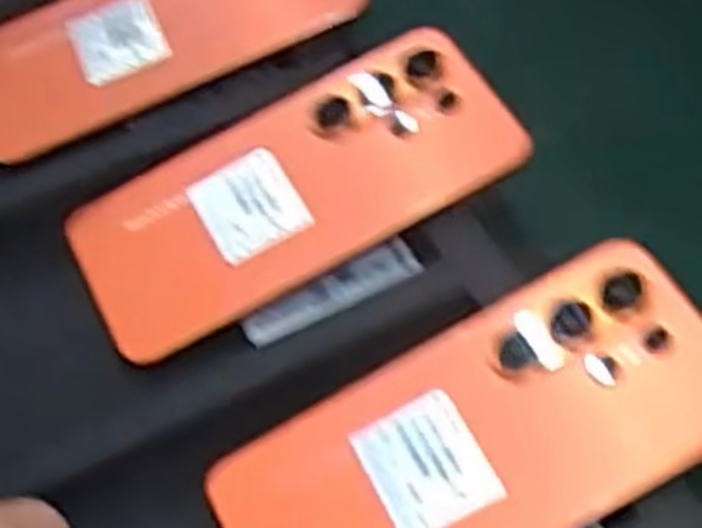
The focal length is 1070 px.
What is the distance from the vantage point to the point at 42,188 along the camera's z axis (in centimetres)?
43.1

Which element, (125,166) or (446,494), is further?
(125,166)

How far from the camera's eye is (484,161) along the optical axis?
39.8 cm

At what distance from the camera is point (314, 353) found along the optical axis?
376 millimetres

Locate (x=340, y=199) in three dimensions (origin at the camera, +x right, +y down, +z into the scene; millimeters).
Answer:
(-4, -24, 408)

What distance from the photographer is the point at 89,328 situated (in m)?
0.40

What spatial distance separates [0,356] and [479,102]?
8.13 inches

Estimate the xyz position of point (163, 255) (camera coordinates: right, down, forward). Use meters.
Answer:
(-0.072, -0.003, 0.410)

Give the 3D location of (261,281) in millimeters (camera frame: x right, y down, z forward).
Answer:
(-33, 7, 400)

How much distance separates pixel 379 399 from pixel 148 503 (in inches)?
3.33

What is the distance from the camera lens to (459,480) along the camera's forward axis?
1.110 feet

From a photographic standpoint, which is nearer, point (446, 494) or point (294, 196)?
point (446, 494)

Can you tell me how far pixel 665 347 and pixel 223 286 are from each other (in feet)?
0.52

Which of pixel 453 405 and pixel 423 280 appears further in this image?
pixel 423 280

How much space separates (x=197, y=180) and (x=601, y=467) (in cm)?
18.9

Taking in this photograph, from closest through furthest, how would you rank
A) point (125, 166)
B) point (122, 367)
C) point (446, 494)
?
point (446, 494) < point (122, 367) < point (125, 166)

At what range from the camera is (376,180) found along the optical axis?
0.41 meters

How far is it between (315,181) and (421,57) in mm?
69

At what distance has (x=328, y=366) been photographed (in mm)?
372

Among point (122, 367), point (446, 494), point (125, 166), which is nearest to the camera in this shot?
point (446, 494)

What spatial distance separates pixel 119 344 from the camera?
1.289 ft

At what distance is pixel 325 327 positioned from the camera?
1.242 feet
